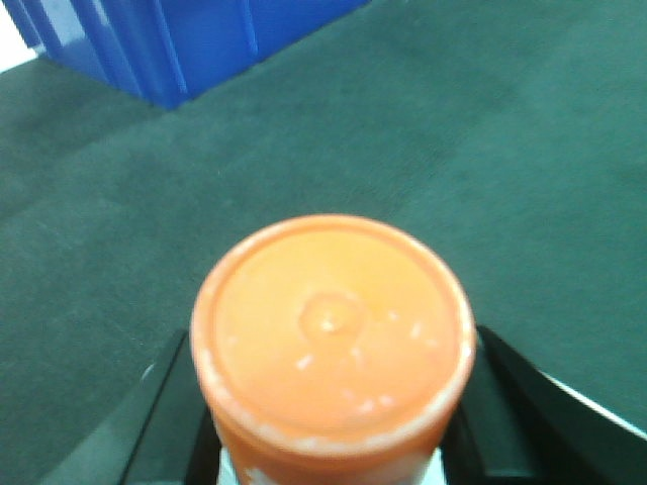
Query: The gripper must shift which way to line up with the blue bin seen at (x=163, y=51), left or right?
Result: Hmm, left.
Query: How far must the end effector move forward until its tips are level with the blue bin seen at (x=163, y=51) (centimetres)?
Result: The blue bin seen at (x=163, y=51): 39.3 cm.
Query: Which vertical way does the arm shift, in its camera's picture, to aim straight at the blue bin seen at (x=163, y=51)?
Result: The answer is up.
